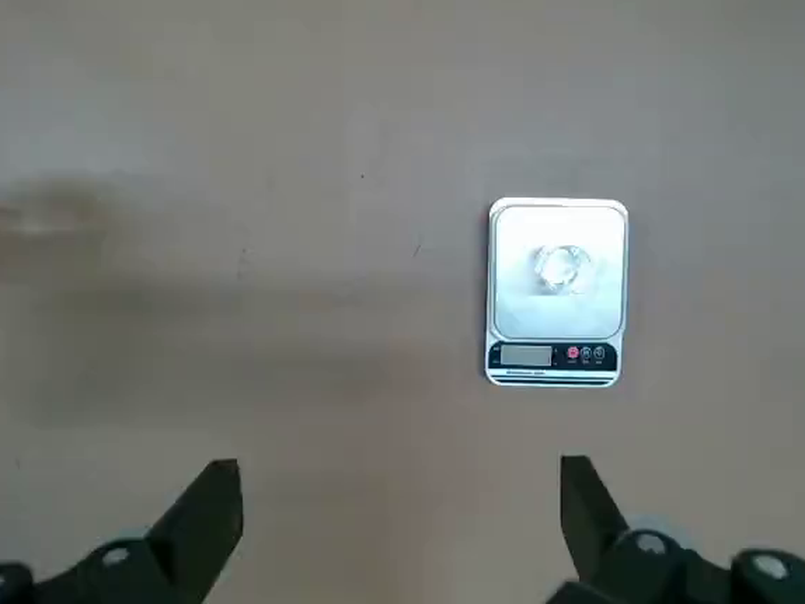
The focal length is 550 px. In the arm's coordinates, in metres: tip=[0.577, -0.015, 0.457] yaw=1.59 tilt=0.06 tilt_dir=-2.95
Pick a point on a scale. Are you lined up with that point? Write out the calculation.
Scale: at (556, 294)
Spot straight below the gripper: (432, 294)
Error right in the image ≈ 0.129 m
Error up in the image ≈ 0.004 m
Image right, in the arm's axes = (cos(yaw), sin(yaw)) = (cos(1.59), sin(1.59)) = (-0.019, 1.000)
Image up, in the arm's axes = (-sin(yaw), cos(yaw)) = (-1.000, -0.019)
Move = error right × image right + error up × image up = 0.129 × (-0.019, 1.000) + 0.004 × (-1.000, -0.019) = (-0.006, 0.129) m
Goal = tip + move = (0.577, -0.015) + (-0.006, 0.129) = (0.571, 0.114) m
Length of the move = √((-0.006)² + 0.129²) = 0.129 m
Lined up (within 0.02 m)? 0.129 ≥ 0.02, so no
